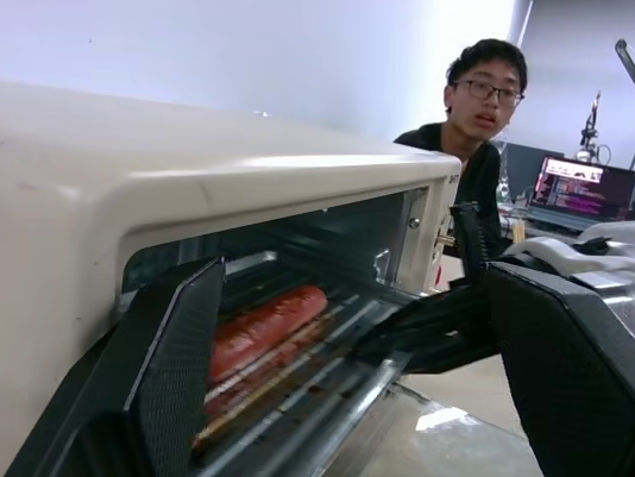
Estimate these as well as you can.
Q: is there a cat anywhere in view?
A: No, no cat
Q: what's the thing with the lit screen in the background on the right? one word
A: Laptop
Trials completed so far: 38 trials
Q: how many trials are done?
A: 38 trials
Q: How far are the person at <482, 113> and the spot at <266, 326> from each other?
A: 0.89 meters
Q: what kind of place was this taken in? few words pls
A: Indoor lab or workspace
